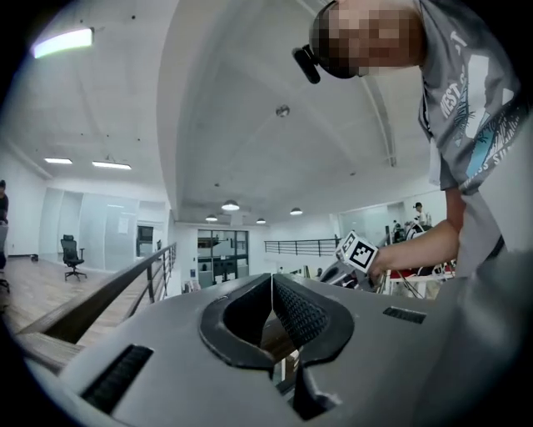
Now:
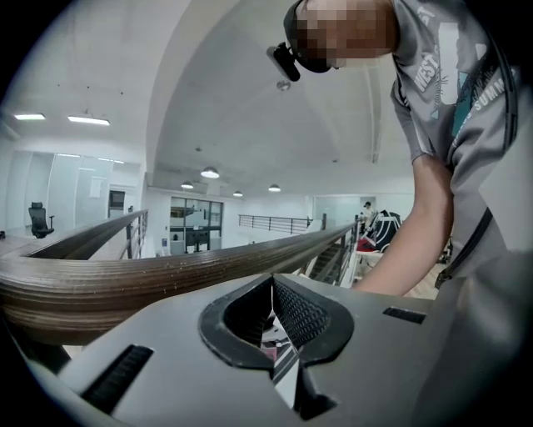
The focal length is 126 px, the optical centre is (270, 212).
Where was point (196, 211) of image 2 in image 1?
[222, 241]
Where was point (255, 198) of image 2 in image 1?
[278, 223]
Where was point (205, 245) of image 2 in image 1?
[233, 274]
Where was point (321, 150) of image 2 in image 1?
[336, 165]
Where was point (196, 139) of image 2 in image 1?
[213, 175]
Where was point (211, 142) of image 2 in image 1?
[229, 176]
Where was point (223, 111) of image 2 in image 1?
[234, 146]
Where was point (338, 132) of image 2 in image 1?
[349, 143]
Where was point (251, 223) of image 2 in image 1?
[278, 249]
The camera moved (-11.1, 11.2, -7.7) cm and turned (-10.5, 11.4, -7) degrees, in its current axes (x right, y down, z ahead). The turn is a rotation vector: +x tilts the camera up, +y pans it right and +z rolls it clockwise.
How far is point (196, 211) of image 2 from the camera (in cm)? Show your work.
Match in image 1: (222, 241)
Lens distortion: too large to triangulate
Estimated depth ≈ 767.1 cm
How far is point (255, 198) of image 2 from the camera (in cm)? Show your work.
Match in image 1: (278, 223)
Lens distortion: small
With the camera's turn undone = (278, 223) rotated by (10.5, -11.4, 7) degrees = (253, 199)
Disparity in x = 253 - 255 = -2 px, too small to triangulate
Estimated depth ≈ 842.8 cm
